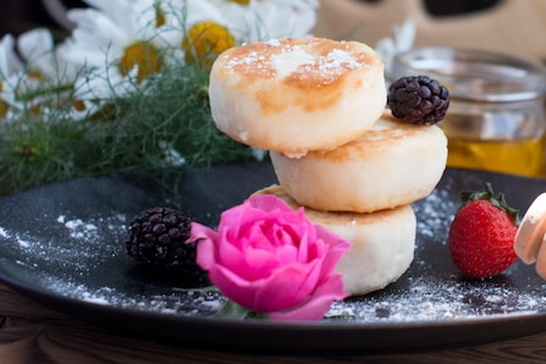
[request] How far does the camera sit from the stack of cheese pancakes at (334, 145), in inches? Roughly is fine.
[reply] 21 inches
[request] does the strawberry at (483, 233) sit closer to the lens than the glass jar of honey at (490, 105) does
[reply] yes
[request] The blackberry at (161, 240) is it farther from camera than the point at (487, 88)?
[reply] no
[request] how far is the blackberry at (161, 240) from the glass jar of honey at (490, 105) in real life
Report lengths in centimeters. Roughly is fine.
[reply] 19 centimeters
